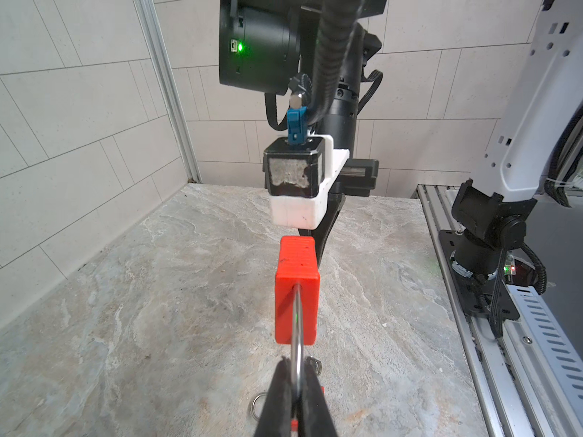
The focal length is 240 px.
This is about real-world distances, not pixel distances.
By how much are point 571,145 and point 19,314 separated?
3.871ft

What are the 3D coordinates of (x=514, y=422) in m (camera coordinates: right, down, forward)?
(0.246, 0.210, 0.260)

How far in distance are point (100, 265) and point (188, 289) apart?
23.3 centimetres

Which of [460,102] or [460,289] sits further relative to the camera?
[460,102]

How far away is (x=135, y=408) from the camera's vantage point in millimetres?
293

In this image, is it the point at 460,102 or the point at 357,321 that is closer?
the point at 357,321

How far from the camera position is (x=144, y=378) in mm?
322

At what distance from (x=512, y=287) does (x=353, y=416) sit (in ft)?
1.10

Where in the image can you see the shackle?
[296,340]

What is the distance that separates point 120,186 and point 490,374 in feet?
2.64

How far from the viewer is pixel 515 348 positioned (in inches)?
12.73

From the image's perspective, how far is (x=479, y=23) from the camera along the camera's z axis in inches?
20.72

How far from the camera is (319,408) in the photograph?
6.4 cm

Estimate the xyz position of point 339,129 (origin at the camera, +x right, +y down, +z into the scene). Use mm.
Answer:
(41, -71, 215)

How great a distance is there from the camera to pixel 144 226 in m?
0.63

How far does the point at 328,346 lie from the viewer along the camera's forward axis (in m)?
0.34

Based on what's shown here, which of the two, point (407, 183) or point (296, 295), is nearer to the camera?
point (296, 295)

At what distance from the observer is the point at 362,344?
344mm
